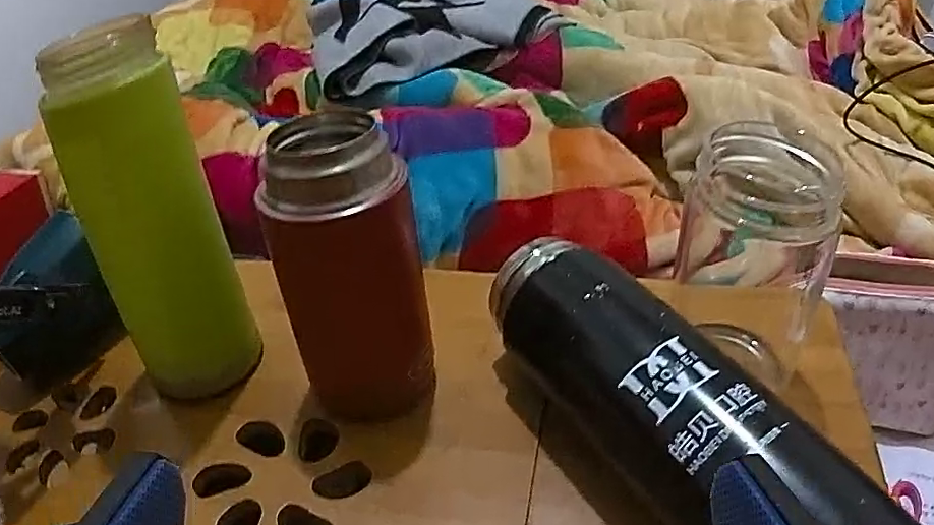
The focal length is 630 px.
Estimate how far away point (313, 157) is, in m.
0.213
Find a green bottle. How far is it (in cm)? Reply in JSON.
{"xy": [148, 220], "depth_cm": 24.3}
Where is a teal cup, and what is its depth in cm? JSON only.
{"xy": [54, 261], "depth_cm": 30.6}
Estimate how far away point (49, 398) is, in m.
0.309
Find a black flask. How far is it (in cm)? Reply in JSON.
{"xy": [701, 413], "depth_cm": 19.2}
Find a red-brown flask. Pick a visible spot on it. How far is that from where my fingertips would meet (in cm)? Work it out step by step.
Where the fingertips would meet: pixel (447, 458), depth ≈ 12.9 cm
Red-brown flask: pixel (346, 261), depth ≈ 23.0 cm
Ahead = object depth - fingertip depth = 23.0 - 12.9 = 10.1 cm
Right of the fingertips ≈ -3.6 cm
Down from the fingertips ≈ -4.5 cm
Total distance = √(ahead² + right² + down²) = √(10.1² + (-3.6)² + (-4.5)²) = 11.6 cm
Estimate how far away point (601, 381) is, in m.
0.222
